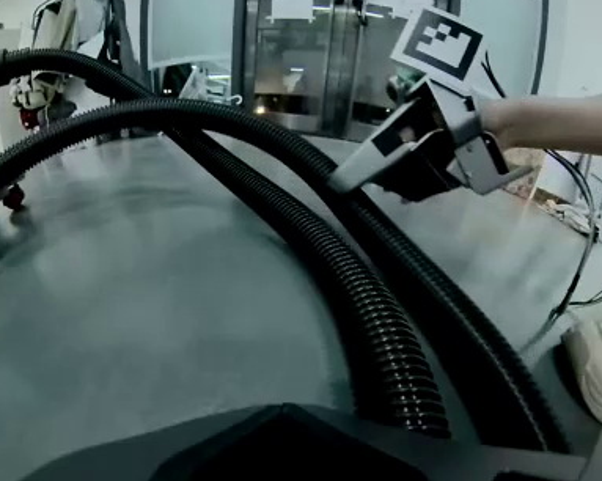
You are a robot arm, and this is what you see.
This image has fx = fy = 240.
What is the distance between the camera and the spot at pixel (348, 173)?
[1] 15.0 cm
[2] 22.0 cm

[2] 22.0 cm

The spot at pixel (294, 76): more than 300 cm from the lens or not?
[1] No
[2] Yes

[1] No

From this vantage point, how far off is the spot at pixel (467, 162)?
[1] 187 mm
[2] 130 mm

[1] 187 mm

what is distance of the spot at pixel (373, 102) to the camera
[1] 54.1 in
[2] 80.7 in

[2] 80.7 in

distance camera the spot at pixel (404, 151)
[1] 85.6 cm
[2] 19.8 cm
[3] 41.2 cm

[2] 19.8 cm

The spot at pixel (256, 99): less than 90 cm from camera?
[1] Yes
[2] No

[2] No

